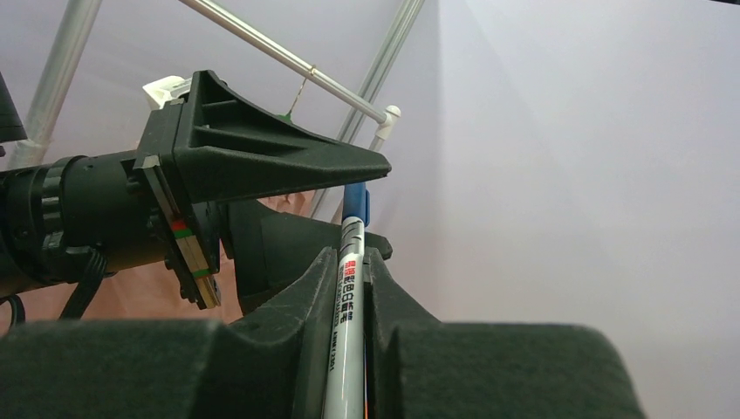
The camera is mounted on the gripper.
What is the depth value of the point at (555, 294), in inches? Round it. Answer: Around 26 inches.
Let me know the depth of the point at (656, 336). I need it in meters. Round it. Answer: Roughly 0.57 meters.
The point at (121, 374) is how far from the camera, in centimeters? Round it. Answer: I'd say 3 centimeters.
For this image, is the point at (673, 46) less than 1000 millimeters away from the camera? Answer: Yep.
